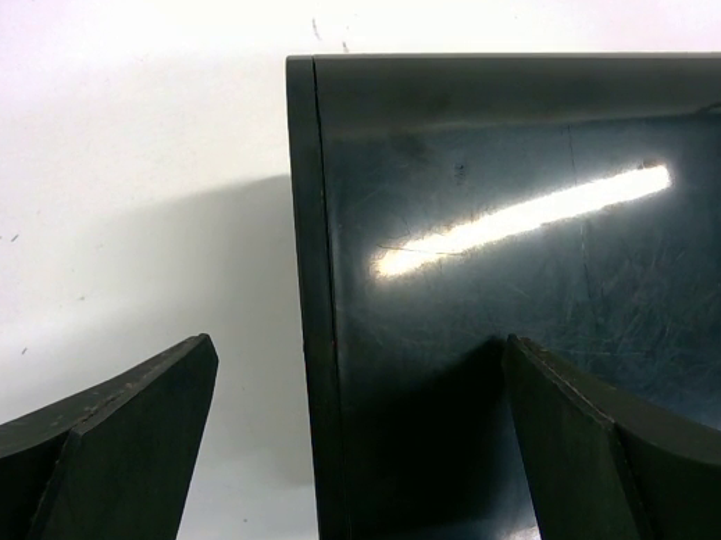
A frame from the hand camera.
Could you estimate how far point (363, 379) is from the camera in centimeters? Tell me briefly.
It's 14.3 cm away.
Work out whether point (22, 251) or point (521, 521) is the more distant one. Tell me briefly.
Point (22, 251) is deeper.
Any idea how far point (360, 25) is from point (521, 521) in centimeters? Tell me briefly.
My estimate is 28.9 cm.
